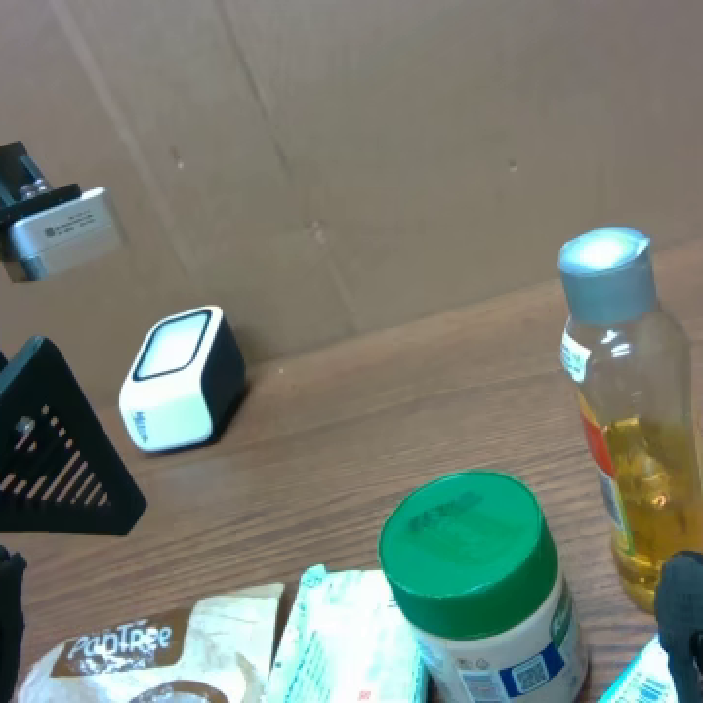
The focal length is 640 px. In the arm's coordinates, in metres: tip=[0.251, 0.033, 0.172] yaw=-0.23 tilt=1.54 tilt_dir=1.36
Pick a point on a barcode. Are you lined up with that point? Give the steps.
Barcode: at (528, 672)
Spot straight below the gripper: below the image
Error right in the image ≈ 0.010 m
Error up in the image ≈ 0.085 m
Image right, in the arm's axes = (cos(yaw), sin(yaw)) = (cos(-0.23), sin(-0.23)) = (0.974, -0.228)
Image up, in the arm's axes = (-sin(yaw), cos(yaw)) = (0.228, 0.974)
Move = error right * image right + error up * image up = 0.010 * (0.974, -0.228) + 0.085 * (0.228, 0.974) = (0.029, 0.081) m
New position = tip + move = (0.251, 0.033) + (0.029, 0.081) = (0.280, 0.114) m
Distance to move = sqrt(0.029^2 + 0.081^2) = 0.086 m
Lined up (within 0.02 m)? 0.086 >= 0.02, so no
